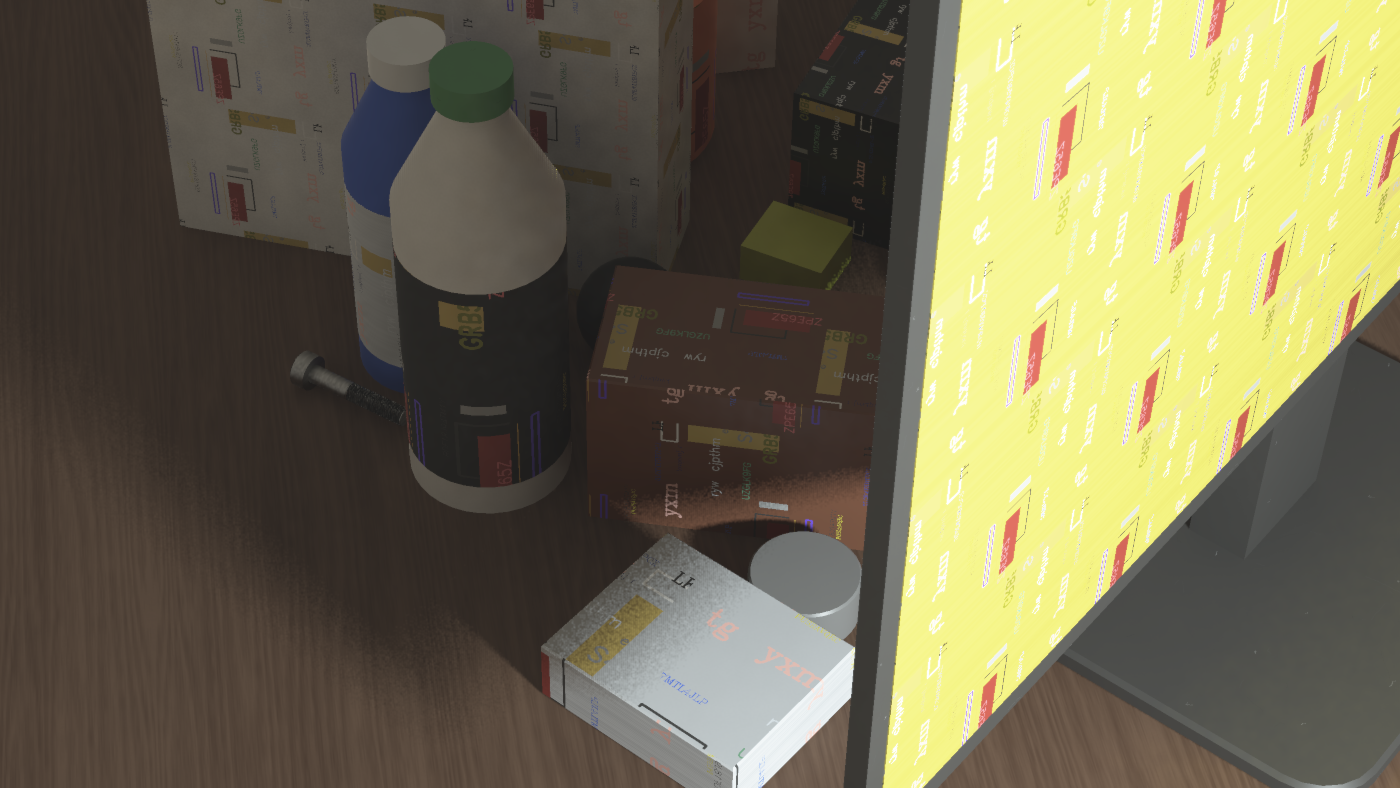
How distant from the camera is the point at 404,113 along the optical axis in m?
1.089

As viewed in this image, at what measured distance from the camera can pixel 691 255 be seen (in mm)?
1242

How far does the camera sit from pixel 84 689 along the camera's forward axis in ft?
3.503

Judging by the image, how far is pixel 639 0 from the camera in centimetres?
110.3

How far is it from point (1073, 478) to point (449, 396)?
0.304 m

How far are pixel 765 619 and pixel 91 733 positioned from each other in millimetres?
251

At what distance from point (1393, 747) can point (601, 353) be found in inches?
12.89

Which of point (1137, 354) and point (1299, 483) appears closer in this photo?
point (1137, 354)

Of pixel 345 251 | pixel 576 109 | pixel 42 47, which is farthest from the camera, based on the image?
pixel 42 47

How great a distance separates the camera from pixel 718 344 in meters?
1.093

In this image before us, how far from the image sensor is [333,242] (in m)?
1.234

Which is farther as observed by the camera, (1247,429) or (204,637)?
(204,637)

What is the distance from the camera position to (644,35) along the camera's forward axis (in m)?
1.114

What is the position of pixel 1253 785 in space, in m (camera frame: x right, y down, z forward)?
(0.202, 0.143, 1.045)

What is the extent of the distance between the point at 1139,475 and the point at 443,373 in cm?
28.9

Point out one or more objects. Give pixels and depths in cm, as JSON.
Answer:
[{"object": "cylinder", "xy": [811, 578], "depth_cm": 108.4}]

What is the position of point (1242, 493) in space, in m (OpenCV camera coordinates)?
(0.206, 0.038, 1.089)

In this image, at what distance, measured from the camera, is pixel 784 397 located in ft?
3.522
